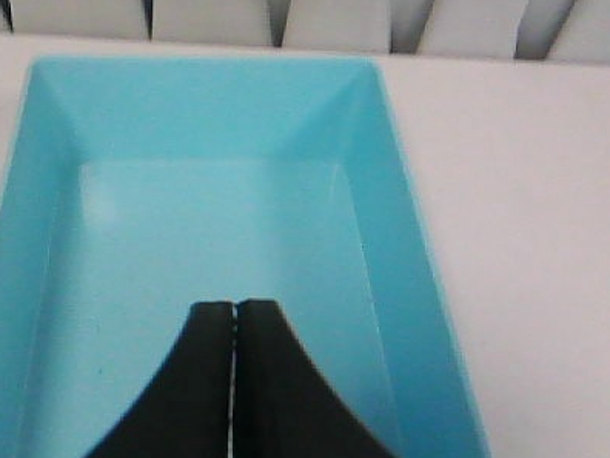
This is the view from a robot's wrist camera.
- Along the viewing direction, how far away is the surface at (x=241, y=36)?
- 67.1 centimeters
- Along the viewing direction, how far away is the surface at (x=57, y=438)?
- 42.1 centimeters
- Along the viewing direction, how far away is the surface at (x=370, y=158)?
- 51.3 centimeters
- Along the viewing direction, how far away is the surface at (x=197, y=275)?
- 50.1 centimeters
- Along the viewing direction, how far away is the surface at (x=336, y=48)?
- 67.2 centimeters
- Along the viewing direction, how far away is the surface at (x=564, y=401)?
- 48.7 centimeters
